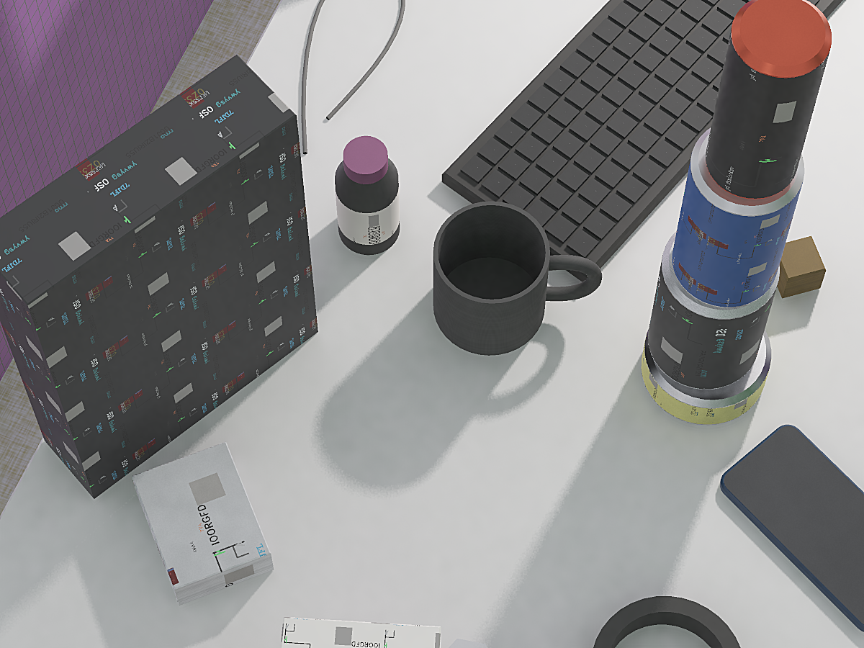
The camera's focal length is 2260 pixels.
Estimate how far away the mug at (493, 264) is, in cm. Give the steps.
Real size ~ 9.9 cm
Endpoints: (454, 213), (540, 325)
Size in the image = sqrt((540 - 454)**2 + (325 - 213)**2) = 141 px
Distance = focal length * real size / size in the image = 2260 * 9.9 / 141 = 158.7 cm
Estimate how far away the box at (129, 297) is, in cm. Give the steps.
Real size ~ 22.1 cm
Endpoints: (21, 377), (301, 171)
Size in the image = sqrt((301 - 21)**2 + (377 - 171)**2) = 348 px
Distance = focal length * real size / size in the image = 2260 * 22.1 / 348 = 143.5 cm
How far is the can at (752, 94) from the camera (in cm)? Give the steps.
Real size ~ 5.2 cm
Endpoints: (719, 87), (814, 107)
Size in the image = sqrt((814 - 719)**2 + (107 - 87)**2) = 97 px
Distance = focal length * real size / size in the image = 2260 * 5.2 / 97 = 121.2 cm
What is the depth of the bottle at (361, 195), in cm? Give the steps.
Real size ~ 4.2 cm
Endpoints: (336, 196), (398, 194)
Size in the image = sqrt((398 - 336)**2 + (196 - 194)**2) = 62 px
Distance = focal length * real size / size in the image = 2260 * 4.2 / 62 = 153.1 cm
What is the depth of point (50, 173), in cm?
230.7
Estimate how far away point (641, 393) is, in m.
1.533
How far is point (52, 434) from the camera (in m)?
1.471
